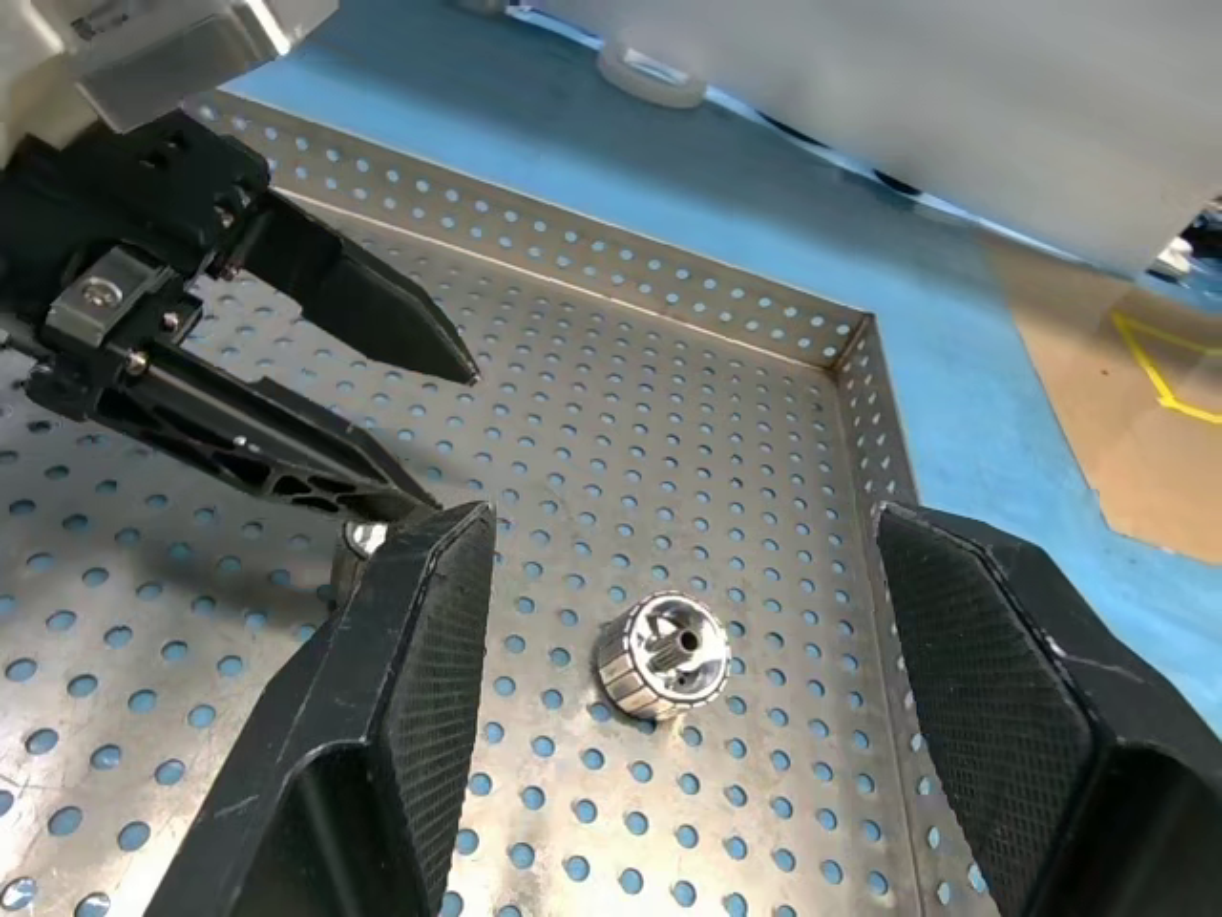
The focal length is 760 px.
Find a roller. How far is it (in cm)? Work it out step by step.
Position in the image: (659, 660)
Endpoints: (602, 687), (722, 627)
Span in pixels = √((722 - 602)² + (687 - 627)²) = 134 px
Actual span ≈ 4.1 cm
Depth = focal length × actual span / span in pixels = 760 × 4.1 / 134 = 23.3 cm
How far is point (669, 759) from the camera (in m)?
0.223
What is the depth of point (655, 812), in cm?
21.1
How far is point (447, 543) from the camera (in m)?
0.086
